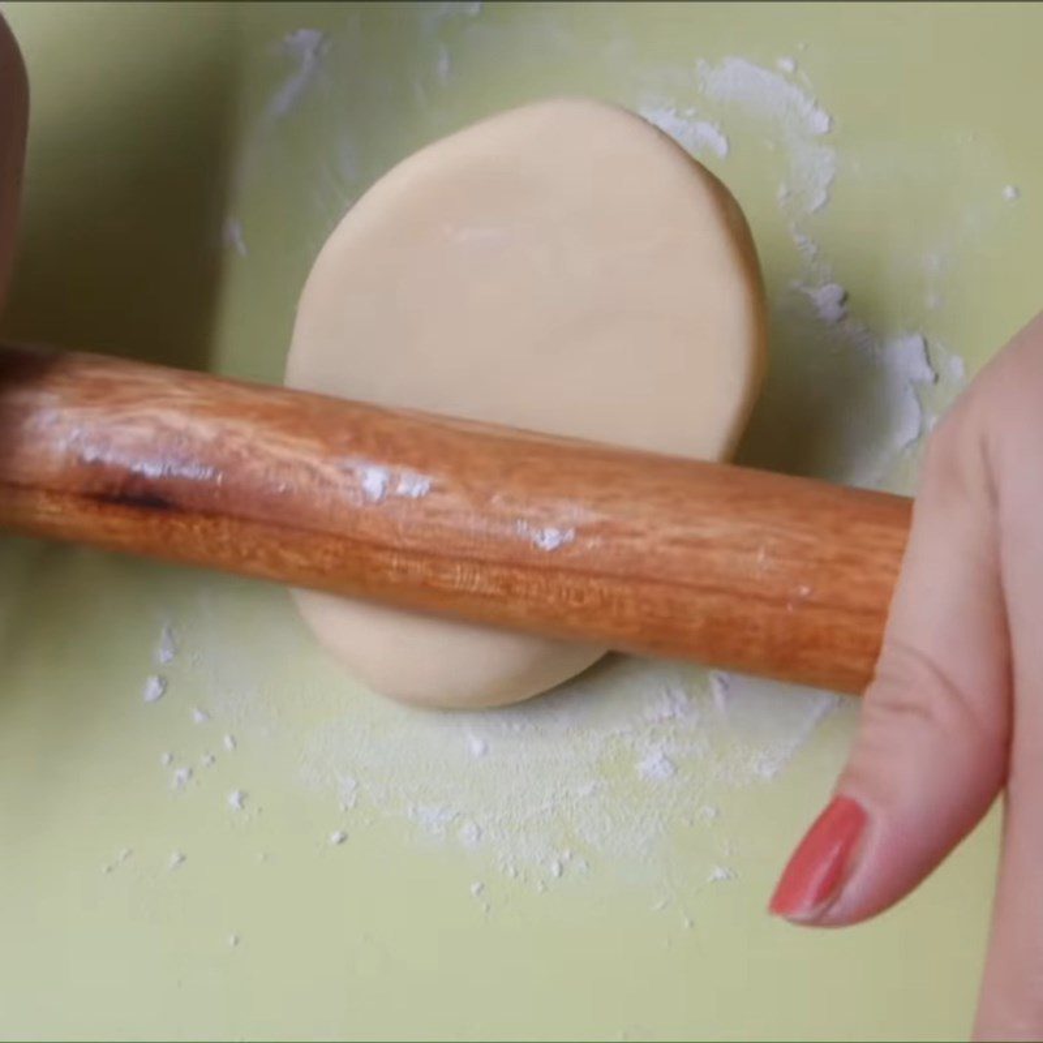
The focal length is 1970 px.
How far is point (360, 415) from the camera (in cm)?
27.1
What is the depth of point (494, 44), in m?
0.338
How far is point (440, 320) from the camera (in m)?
0.295
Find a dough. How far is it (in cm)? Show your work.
Location: (531, 334)
Edge pixels: (380, 689), (625, 115)
Apparent size = √((625 − 380)² + (689 − 115)²) = 624 px
Actual size ≈ 9.2 cm
Depth = focal length × actual size ÷ apparent size = 1970 × 9.2 ÷ 624 = 29.0 cm
